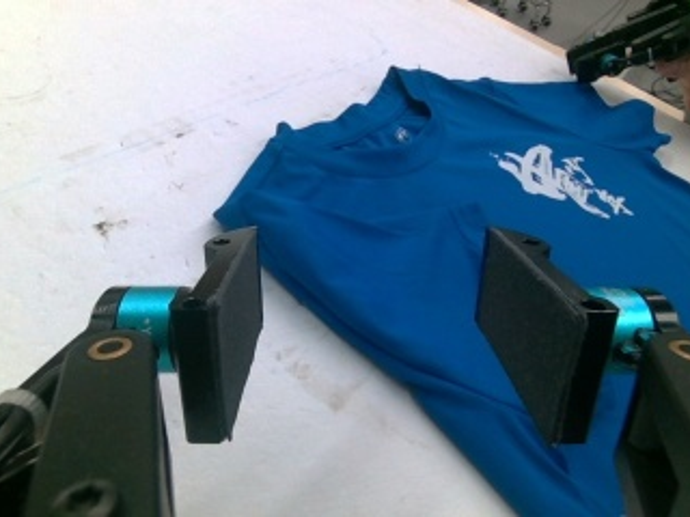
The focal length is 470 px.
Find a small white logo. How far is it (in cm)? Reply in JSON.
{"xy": [563, 182], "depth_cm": 30.7}
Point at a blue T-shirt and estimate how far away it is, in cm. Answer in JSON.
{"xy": [371, 192], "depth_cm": 24.9}
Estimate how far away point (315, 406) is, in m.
0.165
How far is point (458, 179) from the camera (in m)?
0.278
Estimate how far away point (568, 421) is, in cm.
7.7
